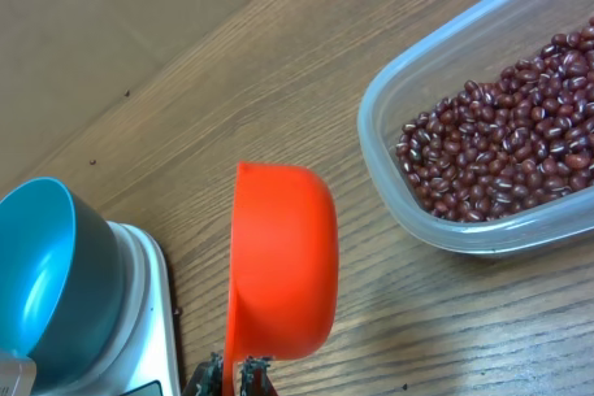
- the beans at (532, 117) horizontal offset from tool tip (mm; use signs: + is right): 136
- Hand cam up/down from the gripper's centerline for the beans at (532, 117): up
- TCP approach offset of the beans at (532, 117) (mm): 130
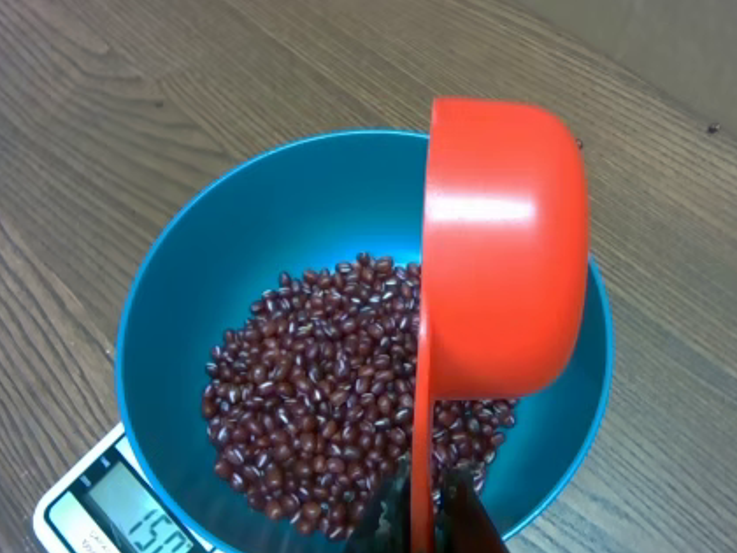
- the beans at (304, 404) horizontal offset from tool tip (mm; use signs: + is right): -53
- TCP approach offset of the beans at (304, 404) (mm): 111
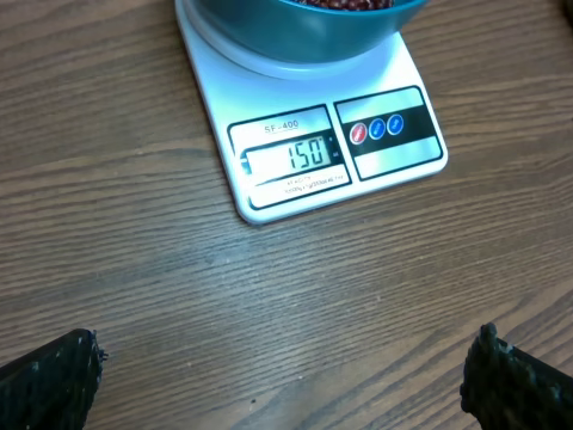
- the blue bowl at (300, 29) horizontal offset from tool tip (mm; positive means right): 6
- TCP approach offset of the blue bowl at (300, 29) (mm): 139
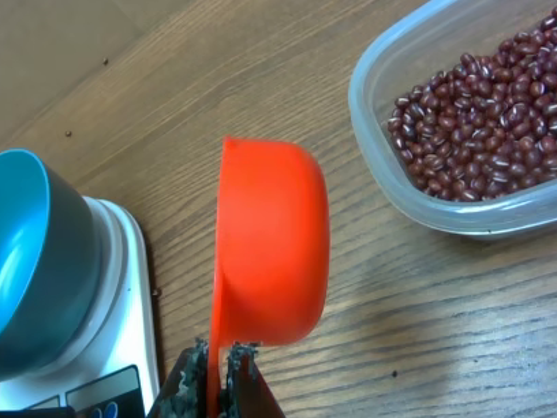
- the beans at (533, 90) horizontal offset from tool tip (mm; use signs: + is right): 135
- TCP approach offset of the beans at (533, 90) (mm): 130
